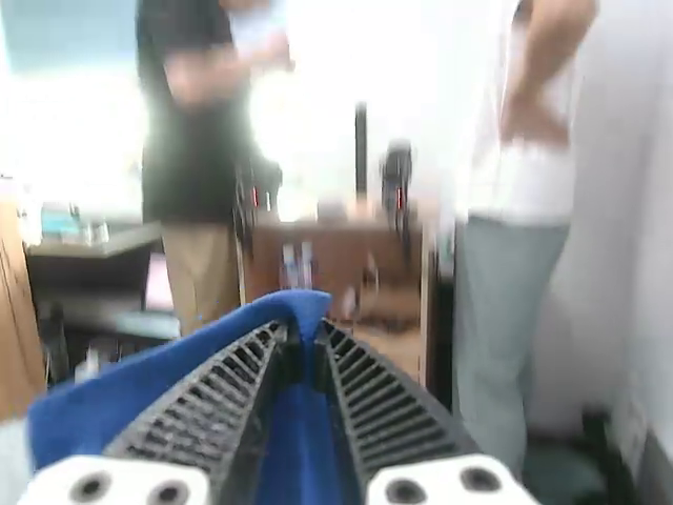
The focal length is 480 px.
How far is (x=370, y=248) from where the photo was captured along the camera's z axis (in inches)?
54.92

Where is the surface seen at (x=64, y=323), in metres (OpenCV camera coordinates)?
(-1.281, 0.368, 2.311)

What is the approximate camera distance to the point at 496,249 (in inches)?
38.83

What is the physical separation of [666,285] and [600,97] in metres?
0.52

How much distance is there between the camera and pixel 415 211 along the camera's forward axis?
127.0 centimetres

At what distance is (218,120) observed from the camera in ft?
4.25

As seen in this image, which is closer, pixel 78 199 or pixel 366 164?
pixel 366 164

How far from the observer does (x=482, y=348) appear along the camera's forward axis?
1.06m

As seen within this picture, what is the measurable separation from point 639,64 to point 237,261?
1.22 metres

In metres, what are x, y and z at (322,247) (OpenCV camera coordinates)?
(-0.025, 0.002, 1.411)

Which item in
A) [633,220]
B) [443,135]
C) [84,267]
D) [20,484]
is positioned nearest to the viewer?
[20,484]

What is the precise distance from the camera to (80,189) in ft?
7.68

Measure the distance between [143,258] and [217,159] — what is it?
41.27 inches

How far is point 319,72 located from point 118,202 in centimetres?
122.0

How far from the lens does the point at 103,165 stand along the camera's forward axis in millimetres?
2281

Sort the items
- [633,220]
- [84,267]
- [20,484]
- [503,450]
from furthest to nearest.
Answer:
1. [84,267]
2. [633,220]
3. [503,450]
4. [20,484]

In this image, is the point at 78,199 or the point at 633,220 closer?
the point at 633,220

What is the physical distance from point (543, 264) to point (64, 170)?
2.23 meters

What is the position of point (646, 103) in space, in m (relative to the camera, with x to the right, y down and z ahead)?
(0.827, -0.376, 1.255)

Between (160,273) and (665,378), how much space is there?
186.7cm

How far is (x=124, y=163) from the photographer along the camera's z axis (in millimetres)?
2253

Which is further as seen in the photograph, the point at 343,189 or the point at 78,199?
the point at 78,199

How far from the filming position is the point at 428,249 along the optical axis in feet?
4.20
